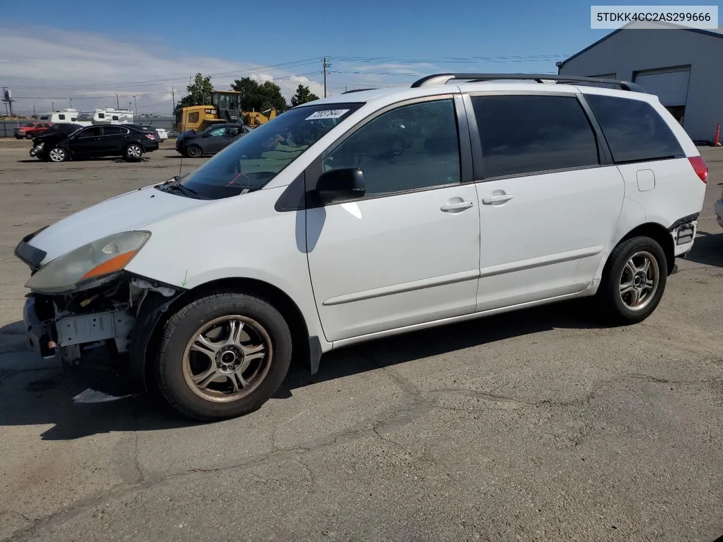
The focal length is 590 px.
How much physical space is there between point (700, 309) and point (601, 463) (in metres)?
3.02

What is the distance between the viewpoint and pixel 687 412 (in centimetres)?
341

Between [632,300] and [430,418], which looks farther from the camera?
[632,300]

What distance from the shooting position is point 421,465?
2.91m

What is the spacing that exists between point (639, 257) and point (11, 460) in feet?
14.6

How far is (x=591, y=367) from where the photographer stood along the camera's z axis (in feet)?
13.3

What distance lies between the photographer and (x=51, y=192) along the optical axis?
43.8 ft

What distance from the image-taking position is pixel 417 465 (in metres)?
2.91

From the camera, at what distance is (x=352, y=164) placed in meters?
3.55

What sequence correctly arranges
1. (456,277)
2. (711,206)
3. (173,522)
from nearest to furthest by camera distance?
(173,522) → (456,277) → (711,206)

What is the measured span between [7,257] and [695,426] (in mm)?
7263

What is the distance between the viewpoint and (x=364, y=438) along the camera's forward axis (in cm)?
318

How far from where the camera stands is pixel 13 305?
5316 millimetres

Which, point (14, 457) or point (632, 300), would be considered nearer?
point (14, 457)

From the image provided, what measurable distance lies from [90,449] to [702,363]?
3.93m

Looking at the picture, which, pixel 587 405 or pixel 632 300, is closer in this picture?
pixel 587 405

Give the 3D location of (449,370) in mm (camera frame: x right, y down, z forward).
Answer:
(602, 679, 4016)

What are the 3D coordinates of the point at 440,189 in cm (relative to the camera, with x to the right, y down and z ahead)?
(50, -51, 372)

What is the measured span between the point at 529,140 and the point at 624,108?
1.10 m

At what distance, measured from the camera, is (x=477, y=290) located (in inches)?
155

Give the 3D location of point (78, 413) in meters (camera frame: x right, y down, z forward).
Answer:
(-1.67, 0.84, 3.47)

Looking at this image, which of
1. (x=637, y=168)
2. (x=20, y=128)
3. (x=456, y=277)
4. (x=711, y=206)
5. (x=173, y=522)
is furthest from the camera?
(x=20, y=128)

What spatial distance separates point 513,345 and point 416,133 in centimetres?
179
